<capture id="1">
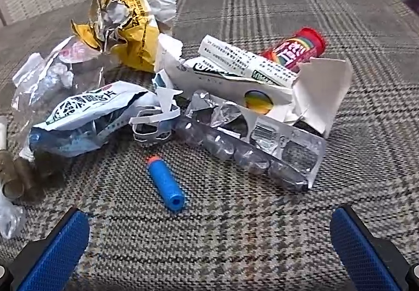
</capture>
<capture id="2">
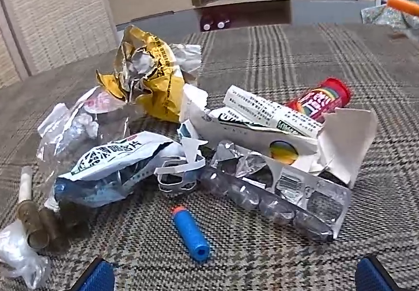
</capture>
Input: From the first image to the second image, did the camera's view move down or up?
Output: up
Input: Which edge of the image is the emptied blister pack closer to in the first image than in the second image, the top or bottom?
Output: top
